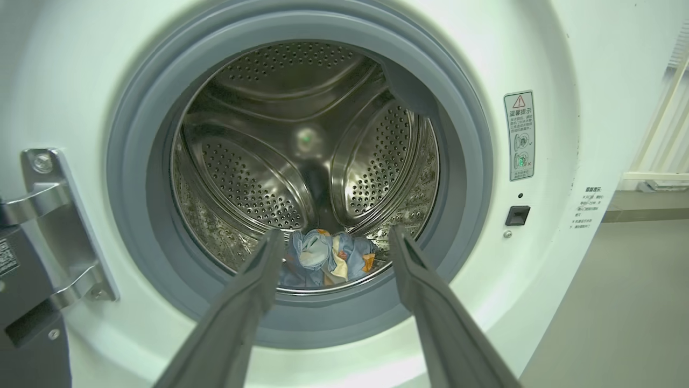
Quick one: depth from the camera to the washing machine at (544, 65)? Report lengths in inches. 7.6
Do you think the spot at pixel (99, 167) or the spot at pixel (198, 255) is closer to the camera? spot at pixel (99, 167)
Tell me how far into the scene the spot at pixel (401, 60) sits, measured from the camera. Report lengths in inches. 7.1
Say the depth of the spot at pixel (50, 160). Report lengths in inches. 6.6
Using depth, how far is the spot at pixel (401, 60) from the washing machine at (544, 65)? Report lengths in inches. 4.5
